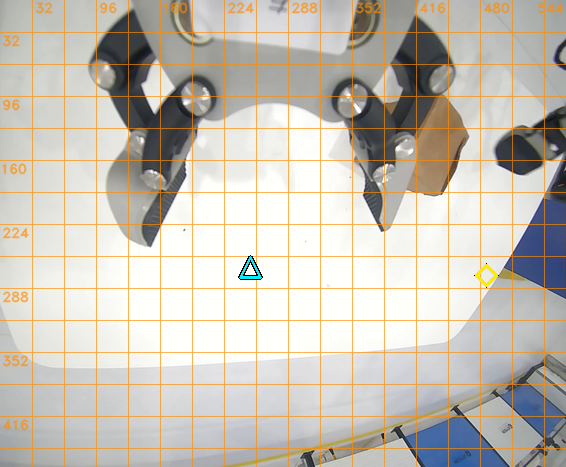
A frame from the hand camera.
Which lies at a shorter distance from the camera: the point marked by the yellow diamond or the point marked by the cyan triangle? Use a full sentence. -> Out of the point marked by the yellow diamond and the point marked by the cyan triangle, closest to the camera is the point marked by the cyan triangle.
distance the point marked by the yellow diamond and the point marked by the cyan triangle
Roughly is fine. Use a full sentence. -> Going straight from the point marked by the yellow diamond to the point marked by the cyan triangle covers 0.62 m.
